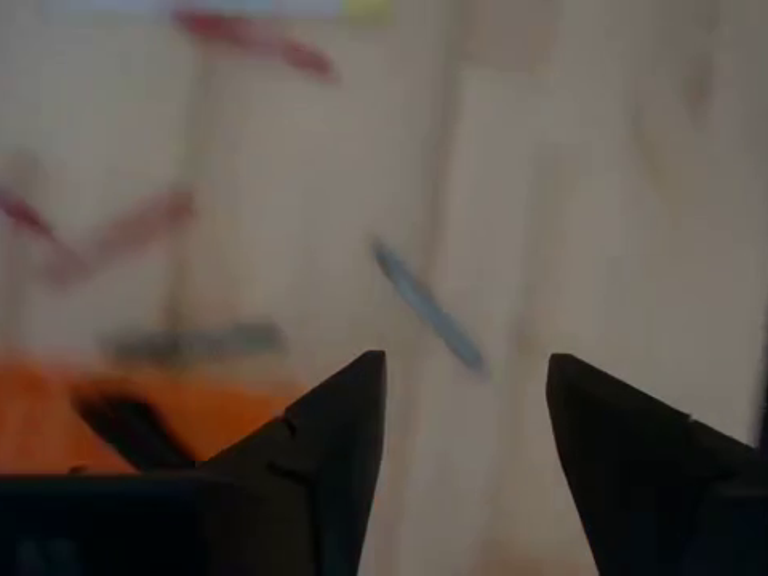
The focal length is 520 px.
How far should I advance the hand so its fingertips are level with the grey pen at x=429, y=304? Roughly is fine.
approximately 6in
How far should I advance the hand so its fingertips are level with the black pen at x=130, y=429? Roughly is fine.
approximately 5in
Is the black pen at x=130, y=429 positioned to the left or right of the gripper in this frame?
left
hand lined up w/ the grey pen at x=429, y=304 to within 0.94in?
no
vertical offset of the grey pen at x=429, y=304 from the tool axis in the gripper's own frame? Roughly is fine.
down 2in
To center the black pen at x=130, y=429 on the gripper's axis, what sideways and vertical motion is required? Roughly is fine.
left 7in, then down 4in
